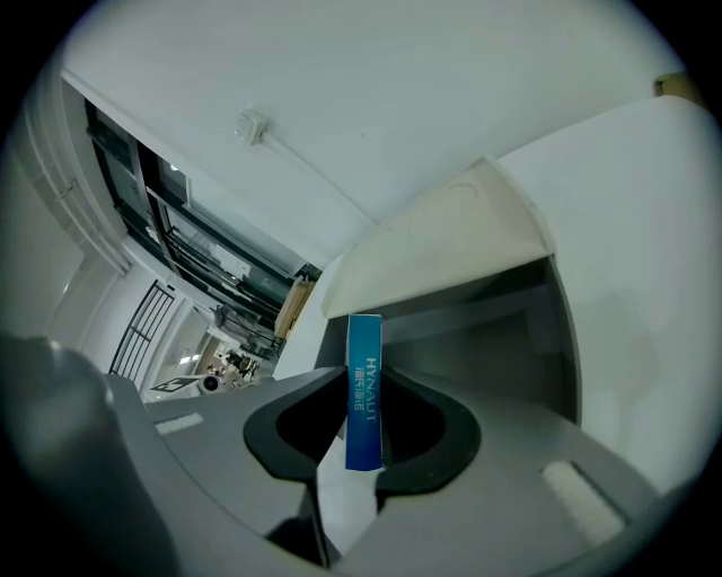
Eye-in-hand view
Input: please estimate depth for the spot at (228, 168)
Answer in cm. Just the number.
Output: 46.4
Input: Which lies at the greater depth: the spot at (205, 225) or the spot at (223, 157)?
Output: spot at (205, 225)
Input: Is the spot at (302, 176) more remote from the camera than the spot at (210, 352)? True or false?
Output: false
